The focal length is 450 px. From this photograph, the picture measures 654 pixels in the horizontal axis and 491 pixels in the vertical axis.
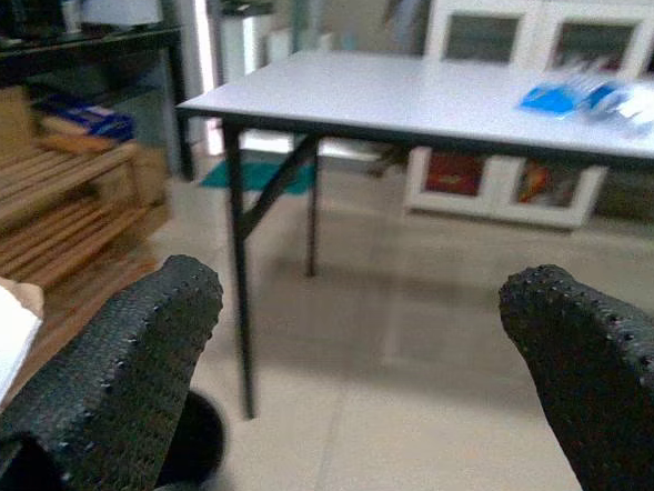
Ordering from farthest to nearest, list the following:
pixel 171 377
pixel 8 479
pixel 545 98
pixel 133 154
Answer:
pixel 133 154 > pixel 545 98 > pixel 171 377 > pixel 8 479

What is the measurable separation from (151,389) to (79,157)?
4.082 feet

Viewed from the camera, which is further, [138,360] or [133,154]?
[133,154]

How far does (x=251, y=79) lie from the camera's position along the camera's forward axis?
86.4 cm

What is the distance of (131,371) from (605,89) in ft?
2.51

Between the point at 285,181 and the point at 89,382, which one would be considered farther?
the point at 285,181

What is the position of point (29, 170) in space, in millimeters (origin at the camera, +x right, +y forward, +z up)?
(-701, 1061, 177)

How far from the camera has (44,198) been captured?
3.198ft

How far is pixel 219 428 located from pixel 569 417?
0.77m

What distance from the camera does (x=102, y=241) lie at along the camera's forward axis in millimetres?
1156

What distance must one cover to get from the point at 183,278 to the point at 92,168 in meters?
1.14

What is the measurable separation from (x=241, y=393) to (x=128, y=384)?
1.00m

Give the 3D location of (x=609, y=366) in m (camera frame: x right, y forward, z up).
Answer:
(0.044, 0.070, -0.019)

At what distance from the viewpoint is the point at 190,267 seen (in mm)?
96

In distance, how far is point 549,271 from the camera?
9.3 cm

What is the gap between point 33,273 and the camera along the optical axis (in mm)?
1051

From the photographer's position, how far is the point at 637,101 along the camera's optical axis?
0.61 m

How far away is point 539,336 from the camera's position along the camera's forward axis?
0.298 feet

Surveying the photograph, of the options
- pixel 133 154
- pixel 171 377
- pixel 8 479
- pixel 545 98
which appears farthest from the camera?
pixel 133 154

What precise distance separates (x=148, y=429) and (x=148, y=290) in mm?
23

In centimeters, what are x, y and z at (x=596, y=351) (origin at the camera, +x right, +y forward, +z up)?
(4.4, 7.3, -1.7)

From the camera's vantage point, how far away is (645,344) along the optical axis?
6.7 centimetres
